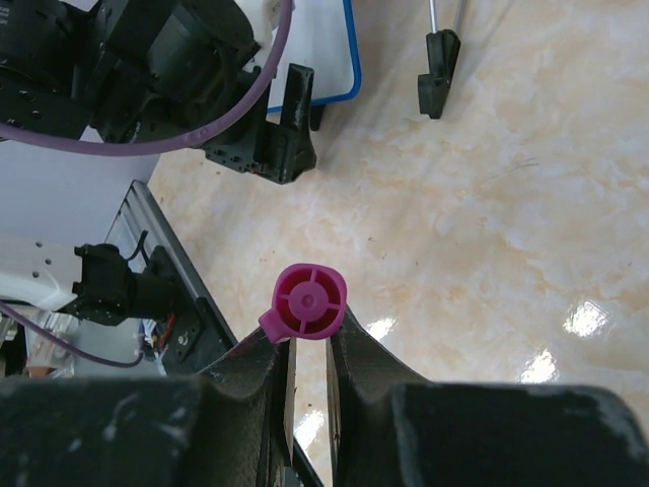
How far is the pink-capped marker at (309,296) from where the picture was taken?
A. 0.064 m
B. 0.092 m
B. 0.092 m
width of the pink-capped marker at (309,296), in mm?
17 mm.
